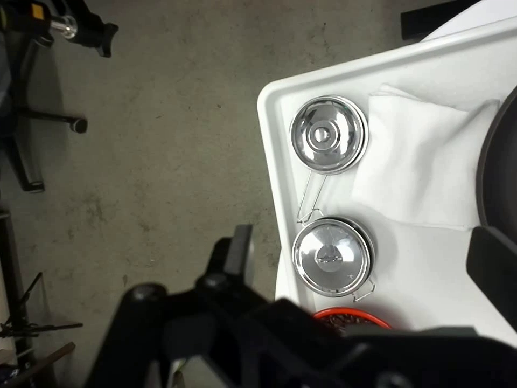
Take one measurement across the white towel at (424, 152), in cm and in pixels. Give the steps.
Real size ~ 14.6 cm
Opposite edges: (412, 224), (433, 103)
Size in the image = sqrt((433 - 412)**2 + (224 - 103)**2) = 123 px
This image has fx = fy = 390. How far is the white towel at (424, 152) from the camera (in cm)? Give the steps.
Distance from the camera = focal length * real size / size in the image = 390 * 14.6 / 123 = 46.3 cm
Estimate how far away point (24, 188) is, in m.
1.917
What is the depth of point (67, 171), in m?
1.883
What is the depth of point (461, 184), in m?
0.451
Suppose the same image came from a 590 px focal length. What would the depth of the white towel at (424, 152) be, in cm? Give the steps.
Distance from the camera = focal length * real size / size in the image = 590 * 14.6 / 123 = 70.0 cm
